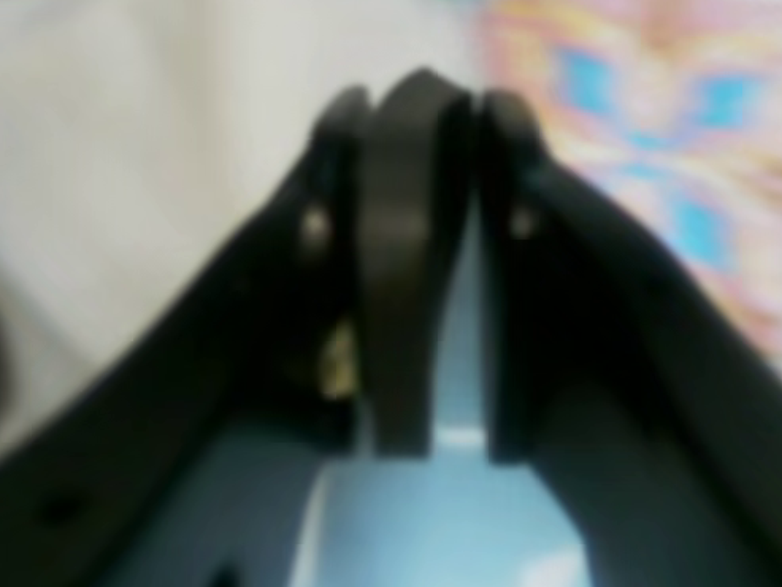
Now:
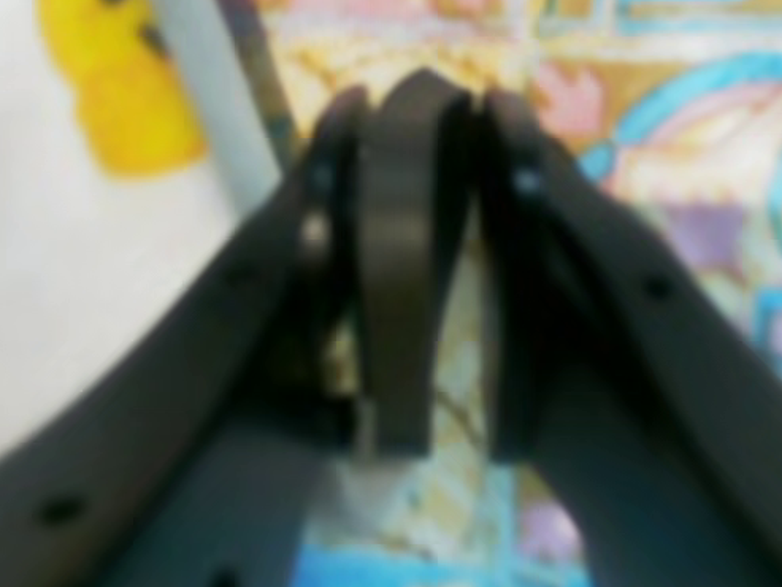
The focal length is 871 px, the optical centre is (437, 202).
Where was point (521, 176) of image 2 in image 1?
on the gripper
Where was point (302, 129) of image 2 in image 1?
hidden
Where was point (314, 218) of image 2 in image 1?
on the gripper
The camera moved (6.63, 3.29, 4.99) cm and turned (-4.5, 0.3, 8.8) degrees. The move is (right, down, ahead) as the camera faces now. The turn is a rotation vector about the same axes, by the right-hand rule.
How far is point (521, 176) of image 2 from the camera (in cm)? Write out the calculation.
Match in image 1: it moves with the camera, so can't triangulate
Depth ≈ 9.6 cm
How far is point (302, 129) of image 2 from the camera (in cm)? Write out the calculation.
Match in image 1: hidden, so can't triangulate
Depth ≈ 15.0 cm
